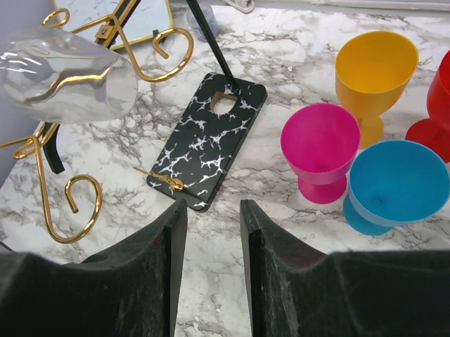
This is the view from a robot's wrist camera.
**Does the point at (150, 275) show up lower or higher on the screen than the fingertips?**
In the shot, the point at (150, 275) appears lower than the fingertips.

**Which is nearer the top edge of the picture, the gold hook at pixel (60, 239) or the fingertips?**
The fingertips are closer to the top edge than the gold hook at pixel (60, 239).

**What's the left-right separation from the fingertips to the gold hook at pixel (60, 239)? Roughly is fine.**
Roughly 12 cm to the left for the gold hook at pixel (60, 239).

